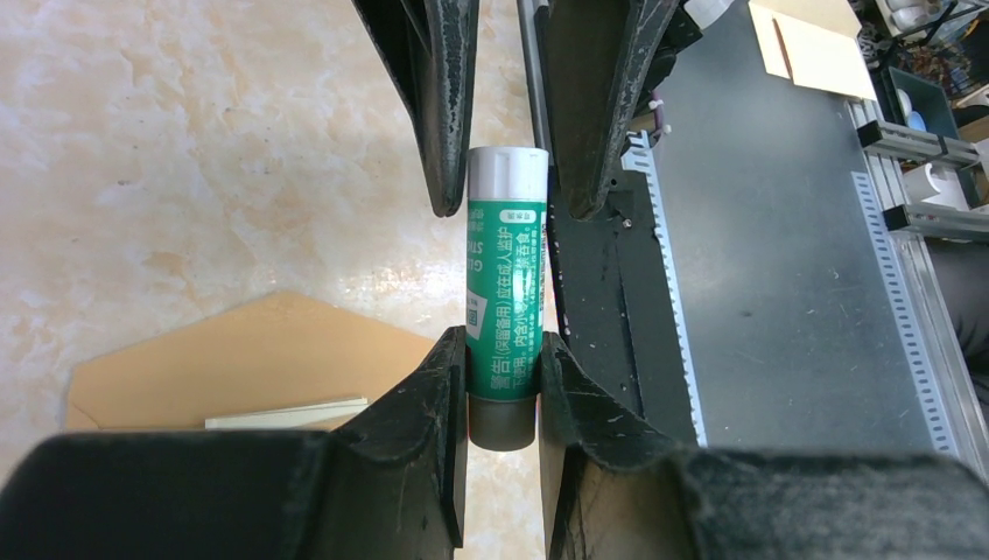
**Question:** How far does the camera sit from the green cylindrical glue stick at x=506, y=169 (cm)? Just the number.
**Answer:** 11.3

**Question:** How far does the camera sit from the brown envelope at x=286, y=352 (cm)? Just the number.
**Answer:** 32.4

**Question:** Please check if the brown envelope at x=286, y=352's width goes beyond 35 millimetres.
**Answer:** yes

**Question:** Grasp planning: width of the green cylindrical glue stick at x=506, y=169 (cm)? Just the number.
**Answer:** 1.8

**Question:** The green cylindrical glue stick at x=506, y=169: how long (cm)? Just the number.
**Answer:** 7.2

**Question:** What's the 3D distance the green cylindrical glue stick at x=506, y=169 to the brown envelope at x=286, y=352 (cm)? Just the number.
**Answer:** 26.3

